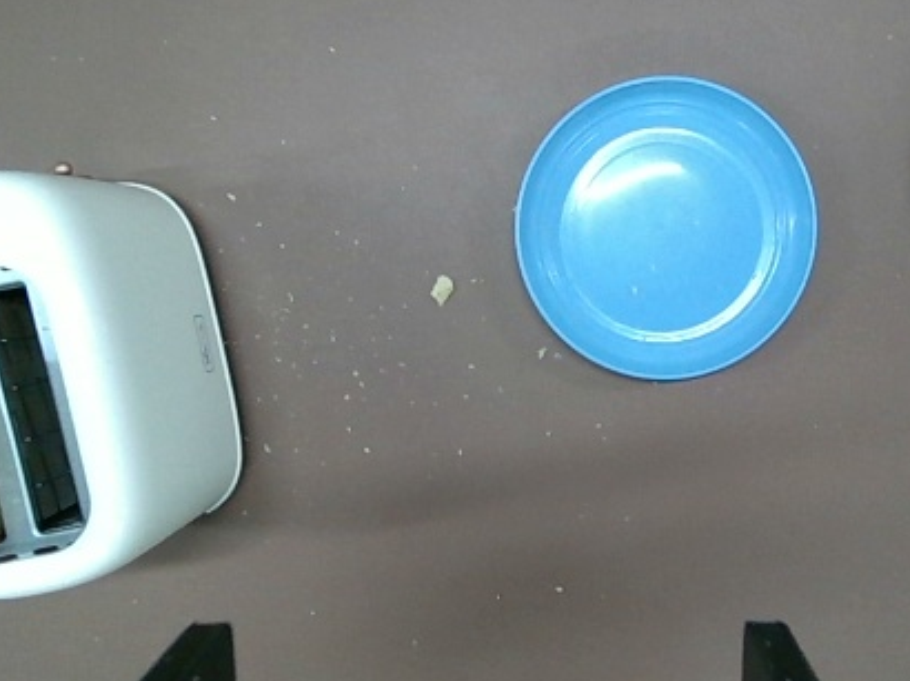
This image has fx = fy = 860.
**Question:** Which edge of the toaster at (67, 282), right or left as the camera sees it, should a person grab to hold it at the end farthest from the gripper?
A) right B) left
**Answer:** B

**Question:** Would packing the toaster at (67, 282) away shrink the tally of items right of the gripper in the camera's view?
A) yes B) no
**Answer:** B

